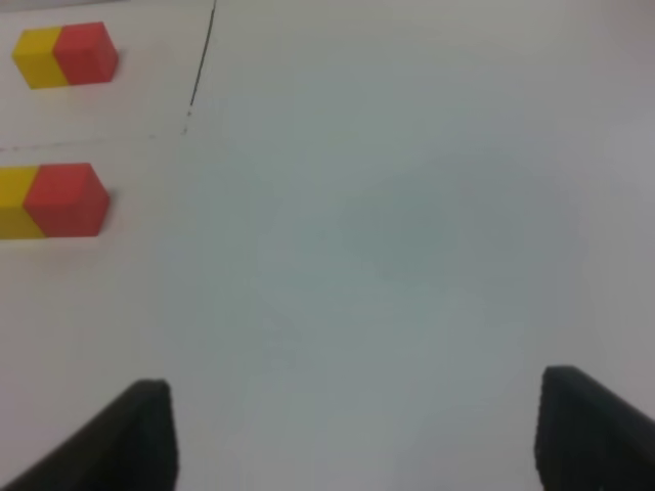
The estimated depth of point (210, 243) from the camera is 45 centimeters.
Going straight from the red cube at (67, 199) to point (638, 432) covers 42 centimeters.
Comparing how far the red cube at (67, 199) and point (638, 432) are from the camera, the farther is the red cube at (67, 199).
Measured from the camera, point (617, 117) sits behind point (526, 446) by 14 centimeters.
